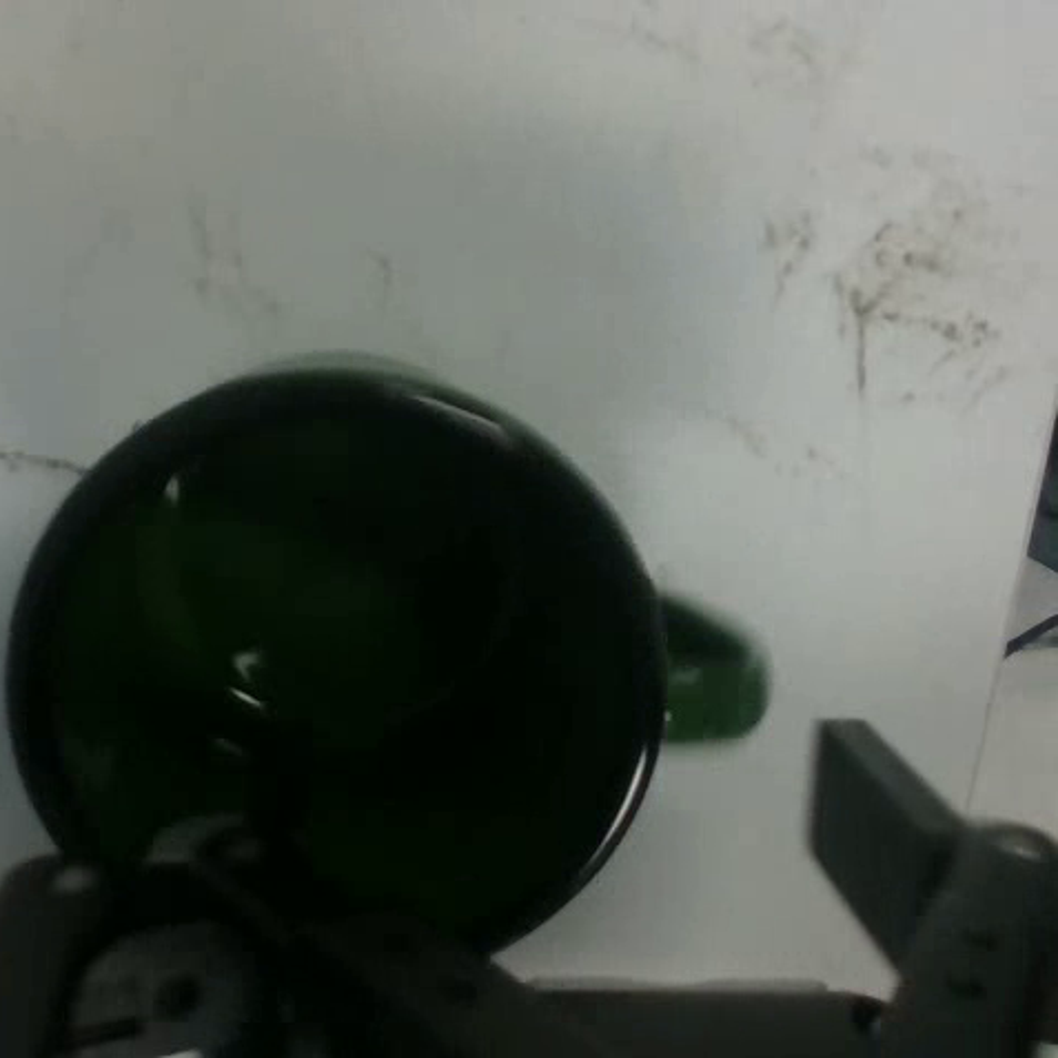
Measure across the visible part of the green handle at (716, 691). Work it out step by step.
True span ≈ 2.8 cm
Endpoints: (712, 612), (719, 741)
Apparent span = sqrt((719 - 712)^2 + (741 - 612)^2) = 129 px
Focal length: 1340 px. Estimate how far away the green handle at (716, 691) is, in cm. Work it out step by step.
Distance from the camera = focal length * true span / apparent span = 1340 * 2.8 / 129 = 29.1 cm
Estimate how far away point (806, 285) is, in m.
0.25
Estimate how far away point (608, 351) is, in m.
0.26
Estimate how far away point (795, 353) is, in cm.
25.5
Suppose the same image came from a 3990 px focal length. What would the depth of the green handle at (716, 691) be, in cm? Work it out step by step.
Distance from the camera = focal length * true span / apparent span = 3990 * 2.8 / 129 = 86.6 cm
